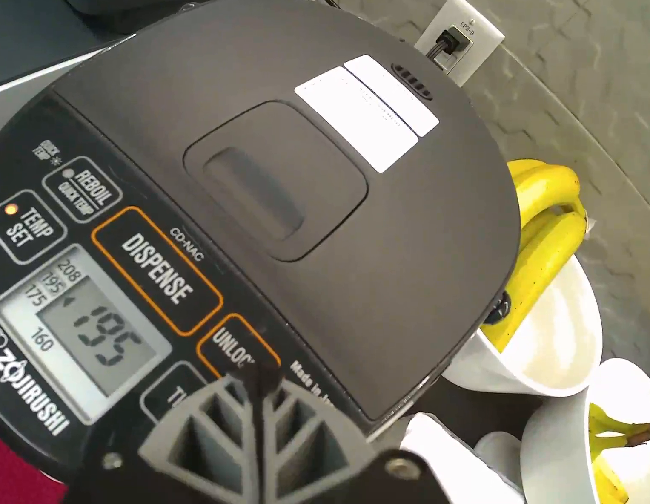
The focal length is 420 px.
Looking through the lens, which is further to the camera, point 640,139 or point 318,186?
point 640,139

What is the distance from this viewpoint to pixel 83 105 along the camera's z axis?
0.135 m

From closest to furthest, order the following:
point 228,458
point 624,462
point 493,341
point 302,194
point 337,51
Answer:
point 228,458
point 302,194
point 337,51
point 493,341
point 624,462

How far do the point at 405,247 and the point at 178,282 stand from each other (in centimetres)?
9.1

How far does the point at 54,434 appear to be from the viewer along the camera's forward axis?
91 millimetres

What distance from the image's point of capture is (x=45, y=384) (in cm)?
9.5

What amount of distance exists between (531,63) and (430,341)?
0.411 meters

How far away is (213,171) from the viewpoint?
141 millimetres

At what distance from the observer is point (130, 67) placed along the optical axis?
0.152 metres

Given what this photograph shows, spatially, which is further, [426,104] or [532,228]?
[532,228]

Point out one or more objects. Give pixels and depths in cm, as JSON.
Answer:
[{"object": "smaller UNLOCK button", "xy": [233, 350], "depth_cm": 12.0}]

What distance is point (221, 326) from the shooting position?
0.120 m

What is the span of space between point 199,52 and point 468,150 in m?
0.143

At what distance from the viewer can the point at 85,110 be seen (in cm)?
13.4

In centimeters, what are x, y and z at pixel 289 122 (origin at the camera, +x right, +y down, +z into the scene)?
(-1.3, -5.3, 16.7)

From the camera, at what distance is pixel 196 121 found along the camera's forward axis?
0.489 ft

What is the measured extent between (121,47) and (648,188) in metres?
0.511

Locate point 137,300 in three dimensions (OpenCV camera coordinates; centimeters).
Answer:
(-5.4, 1.4, 11.3)
